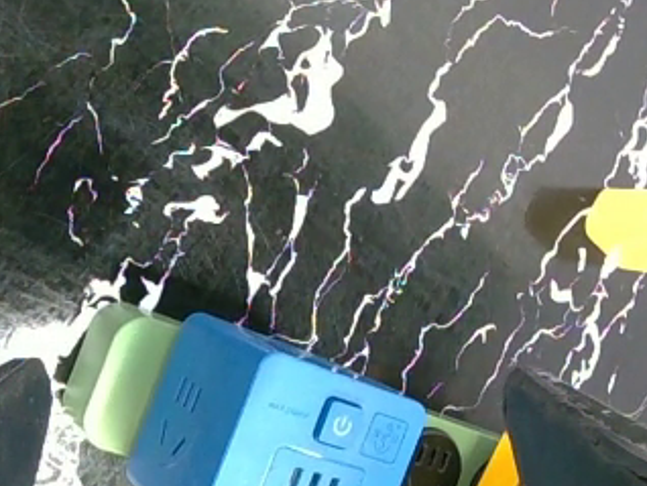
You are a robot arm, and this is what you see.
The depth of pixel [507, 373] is 0.37 metres.
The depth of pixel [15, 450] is 0.13 metres.
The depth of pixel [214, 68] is 0.29 metres.
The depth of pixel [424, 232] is 0.34 metres.
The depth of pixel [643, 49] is 0.39 metres.
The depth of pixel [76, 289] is 0.27 metres.
